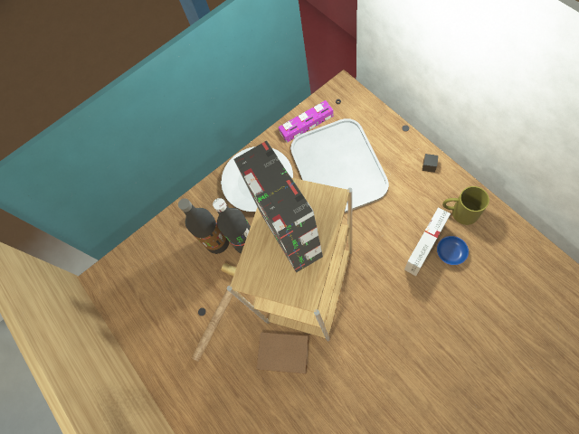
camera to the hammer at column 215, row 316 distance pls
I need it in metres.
1.27 metres

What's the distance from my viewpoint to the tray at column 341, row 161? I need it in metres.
1.42 metres

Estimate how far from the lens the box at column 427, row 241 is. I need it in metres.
1.20 metres

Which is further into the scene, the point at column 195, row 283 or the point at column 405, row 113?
the point at column 405, row 113

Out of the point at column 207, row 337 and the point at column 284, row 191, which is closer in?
the point at column 284, row 191

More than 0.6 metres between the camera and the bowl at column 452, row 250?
yes

